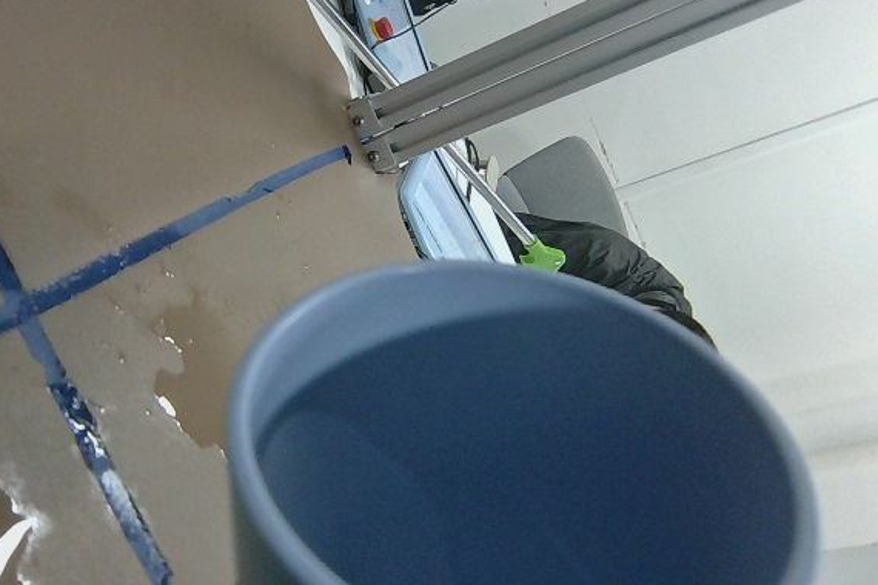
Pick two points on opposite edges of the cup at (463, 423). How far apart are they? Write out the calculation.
Physical size ≈ 9.3 cm
Edge pixels: (230, 423), (781, 423)
Apparent size = 781 - 230 = 551 px
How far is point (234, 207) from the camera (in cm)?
43.0
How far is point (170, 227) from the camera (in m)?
0.372
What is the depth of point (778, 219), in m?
2.370
